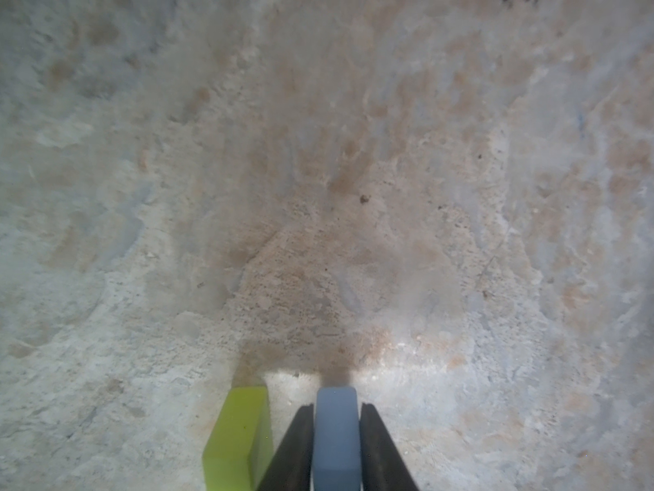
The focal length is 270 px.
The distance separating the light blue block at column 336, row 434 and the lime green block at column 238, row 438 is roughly 32 millimetres.
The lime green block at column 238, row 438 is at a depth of 87 millimetres.
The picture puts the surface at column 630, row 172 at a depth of 94 millimetres.
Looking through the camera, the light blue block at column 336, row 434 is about 81 millimetres away.
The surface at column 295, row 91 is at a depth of 88 millimetres.
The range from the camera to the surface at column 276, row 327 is 105 millimetres.
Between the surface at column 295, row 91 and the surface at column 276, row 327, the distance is 76 millimetres.
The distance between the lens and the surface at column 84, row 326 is 104 millimetres.
